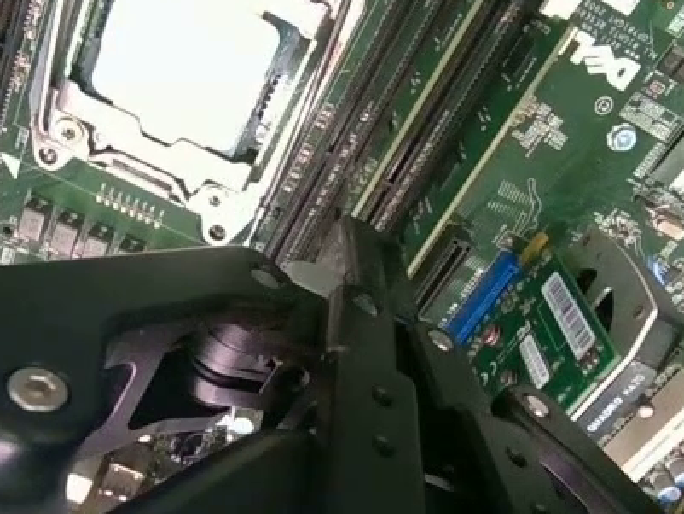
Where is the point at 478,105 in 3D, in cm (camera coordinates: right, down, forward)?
(3.8, -4.2, 19.2)

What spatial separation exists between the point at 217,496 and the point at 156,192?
149 mm

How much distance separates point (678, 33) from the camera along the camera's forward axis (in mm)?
188

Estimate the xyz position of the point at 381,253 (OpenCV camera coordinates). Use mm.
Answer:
(9, -1, 151)

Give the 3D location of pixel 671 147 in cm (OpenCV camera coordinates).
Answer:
(9.6, -3.2, 20.3)

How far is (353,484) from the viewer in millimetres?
74

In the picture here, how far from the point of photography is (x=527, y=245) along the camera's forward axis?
21.8 centimetres

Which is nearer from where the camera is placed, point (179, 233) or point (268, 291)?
point (268, 291)

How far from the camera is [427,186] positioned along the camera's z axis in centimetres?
20.2

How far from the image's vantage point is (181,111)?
7.55 inches

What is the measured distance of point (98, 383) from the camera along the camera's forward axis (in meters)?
0.075

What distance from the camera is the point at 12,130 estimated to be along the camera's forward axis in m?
0.201

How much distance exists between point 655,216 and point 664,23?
0.187 ft

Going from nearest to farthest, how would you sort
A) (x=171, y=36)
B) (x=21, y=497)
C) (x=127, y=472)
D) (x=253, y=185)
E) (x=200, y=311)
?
(x=21, y=497), (x=200, y=311), (x=171, y=36), (x=253, y=185), (x=127, y=472)

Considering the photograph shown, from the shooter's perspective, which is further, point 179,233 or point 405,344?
point 179,233

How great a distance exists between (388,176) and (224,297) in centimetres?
11.1

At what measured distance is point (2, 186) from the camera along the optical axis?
0.688ft

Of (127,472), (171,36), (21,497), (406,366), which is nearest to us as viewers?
(21,497)

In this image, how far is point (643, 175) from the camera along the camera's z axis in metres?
0.207

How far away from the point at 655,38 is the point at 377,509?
0.166m

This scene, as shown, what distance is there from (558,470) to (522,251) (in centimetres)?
11.2

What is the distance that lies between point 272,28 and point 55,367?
131 millimetres

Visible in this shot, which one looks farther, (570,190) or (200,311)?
(570,190)
